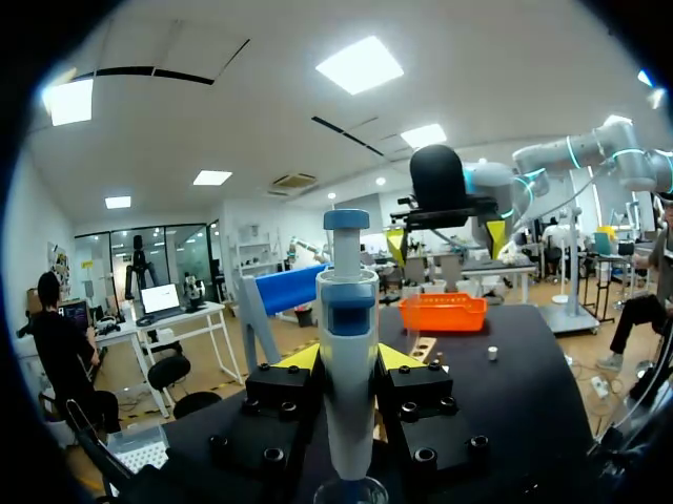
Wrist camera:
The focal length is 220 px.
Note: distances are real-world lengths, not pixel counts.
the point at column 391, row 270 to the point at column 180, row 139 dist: 3.1 m
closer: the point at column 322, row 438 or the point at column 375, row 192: the point at column 322, row 438
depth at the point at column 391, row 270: 2.6 m
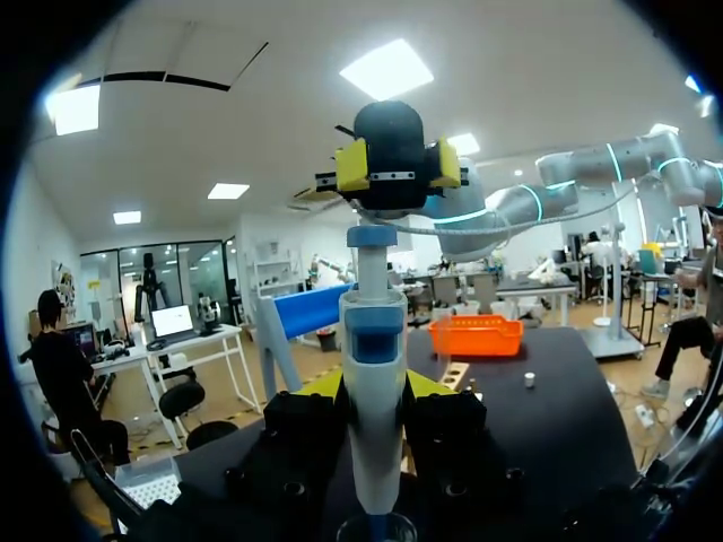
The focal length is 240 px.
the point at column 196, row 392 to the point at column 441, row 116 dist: 3.2 m
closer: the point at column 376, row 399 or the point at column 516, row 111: the point at column 376, row 399
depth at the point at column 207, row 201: 3.3 m
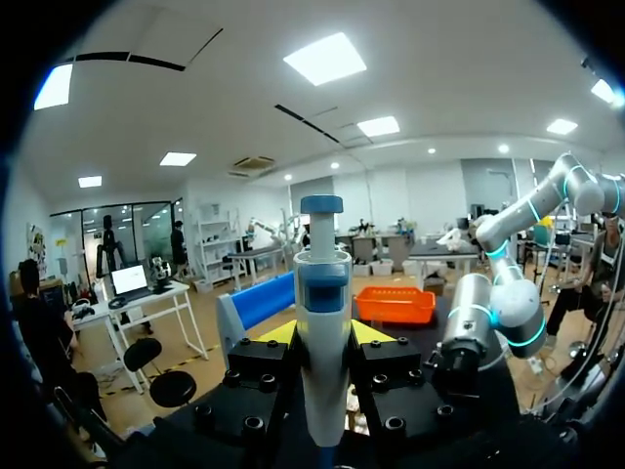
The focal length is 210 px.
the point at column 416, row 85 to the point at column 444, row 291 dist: 2.7 m
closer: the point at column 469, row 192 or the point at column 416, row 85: the point at column 416, row 85
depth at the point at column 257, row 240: 5.5 m
